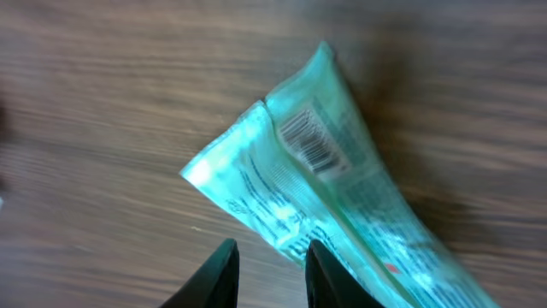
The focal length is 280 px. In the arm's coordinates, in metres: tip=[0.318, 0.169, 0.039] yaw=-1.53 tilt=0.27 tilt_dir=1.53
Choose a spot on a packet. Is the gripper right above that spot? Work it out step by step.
Packet: pixel (291, 172)
Going straight down, the gripper lands at: (294, 191)
Gap right in the image ≈ -0.002 m
Gap up in the image ≈ 0.010 m
Image right, in the arm's axes = (cos(yaw), sin(yaw)) = (cos(-1.53), sin(-1.53)) = (0.041, -0.999)
Image up, in the arm's axes = (-sin(yaw), cos(yaw)) = (0.999, 0.041)
Move = gap right × image right + gap up × image up = -0.002 × (0.041, -0.999) + 0.010 × (0.999, 0.041) = (0.010, 0.002) m
New position = tip + move = (0.318, 0.169) + (0.010, 0.002) = (0.328, 0.171) m
Length of the move = √(0.010² + 0.002²) = 0.010 m
Lined up (within 0.02 m)? 0.010 < 0.02, so yes
